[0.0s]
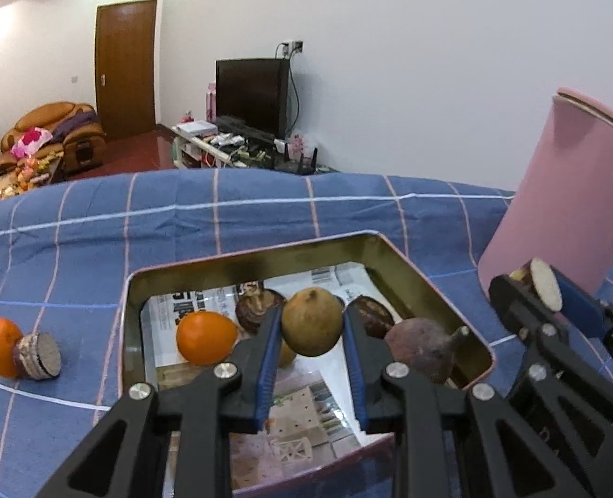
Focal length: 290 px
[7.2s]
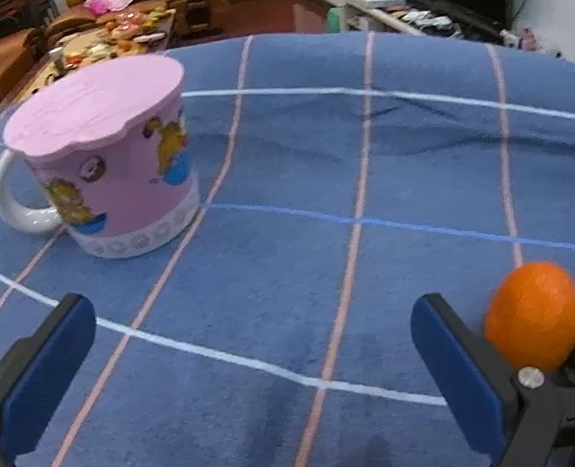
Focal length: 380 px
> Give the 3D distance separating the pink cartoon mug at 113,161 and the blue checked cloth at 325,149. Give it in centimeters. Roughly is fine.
about 13 cm
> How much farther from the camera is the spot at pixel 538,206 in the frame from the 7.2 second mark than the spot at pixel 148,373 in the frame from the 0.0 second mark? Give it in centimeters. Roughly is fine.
4 cm
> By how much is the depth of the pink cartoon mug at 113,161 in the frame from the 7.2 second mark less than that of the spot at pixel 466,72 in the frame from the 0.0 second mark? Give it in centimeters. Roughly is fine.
60 cm
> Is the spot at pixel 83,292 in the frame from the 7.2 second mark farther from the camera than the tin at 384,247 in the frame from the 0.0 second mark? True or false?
false
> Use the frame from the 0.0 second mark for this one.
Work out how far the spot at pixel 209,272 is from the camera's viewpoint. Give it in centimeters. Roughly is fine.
about 20 cm
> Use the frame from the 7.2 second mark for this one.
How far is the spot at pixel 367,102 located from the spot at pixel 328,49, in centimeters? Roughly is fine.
about 5 cm
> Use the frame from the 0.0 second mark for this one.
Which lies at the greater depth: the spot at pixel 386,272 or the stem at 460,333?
the spot at pixel 386,272
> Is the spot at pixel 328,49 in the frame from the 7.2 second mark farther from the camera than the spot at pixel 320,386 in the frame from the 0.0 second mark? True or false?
true
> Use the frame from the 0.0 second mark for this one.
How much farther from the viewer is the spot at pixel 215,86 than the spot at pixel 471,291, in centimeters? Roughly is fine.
about 157 cm
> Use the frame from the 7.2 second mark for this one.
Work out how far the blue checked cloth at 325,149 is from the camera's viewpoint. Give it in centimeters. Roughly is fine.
about 23 cm
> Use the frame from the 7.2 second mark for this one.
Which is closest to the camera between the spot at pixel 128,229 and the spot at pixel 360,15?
the spot at pixel 128,229
